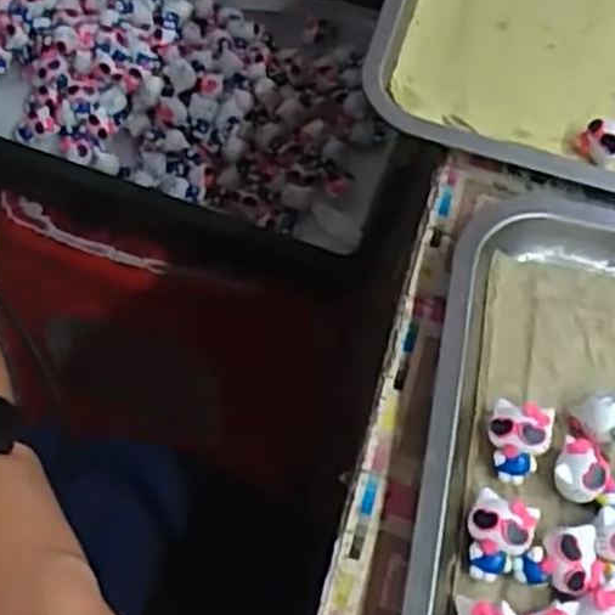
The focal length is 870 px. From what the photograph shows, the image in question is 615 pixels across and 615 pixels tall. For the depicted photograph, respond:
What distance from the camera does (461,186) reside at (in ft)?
1.49

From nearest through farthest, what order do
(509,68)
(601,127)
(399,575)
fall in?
1. (399,575)
2. (601,127)
3. (509,68)

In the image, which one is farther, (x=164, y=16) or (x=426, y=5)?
(x=164, y=16)

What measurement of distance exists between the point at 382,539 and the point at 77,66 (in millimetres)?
528

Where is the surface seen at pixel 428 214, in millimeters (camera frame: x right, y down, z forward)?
(61, -47, 442)

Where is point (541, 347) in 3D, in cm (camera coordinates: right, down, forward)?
(11.0, 1.9, 41.6)

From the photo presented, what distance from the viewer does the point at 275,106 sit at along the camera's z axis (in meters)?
0.72

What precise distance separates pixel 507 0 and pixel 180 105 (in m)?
0.30

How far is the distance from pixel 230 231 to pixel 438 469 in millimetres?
290

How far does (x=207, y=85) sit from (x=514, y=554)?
1.634ft

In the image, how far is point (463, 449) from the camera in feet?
1.26

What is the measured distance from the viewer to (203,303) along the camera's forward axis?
2.293 ft

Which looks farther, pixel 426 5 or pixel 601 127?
pixel 426 5

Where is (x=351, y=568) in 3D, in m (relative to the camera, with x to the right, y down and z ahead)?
(0.018, 0.107, 0.360)

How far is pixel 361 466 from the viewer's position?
1.248 feet

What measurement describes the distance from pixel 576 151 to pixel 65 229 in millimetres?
414

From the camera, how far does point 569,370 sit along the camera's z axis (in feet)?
1.33

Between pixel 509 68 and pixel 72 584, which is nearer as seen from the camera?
pixel 72 584

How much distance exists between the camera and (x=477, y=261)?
0.42 metres

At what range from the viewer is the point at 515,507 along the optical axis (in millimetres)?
357

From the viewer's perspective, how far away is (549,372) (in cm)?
40.7

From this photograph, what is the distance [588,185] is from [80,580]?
1.014ft

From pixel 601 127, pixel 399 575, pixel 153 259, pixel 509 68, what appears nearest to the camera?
pixel 399 575
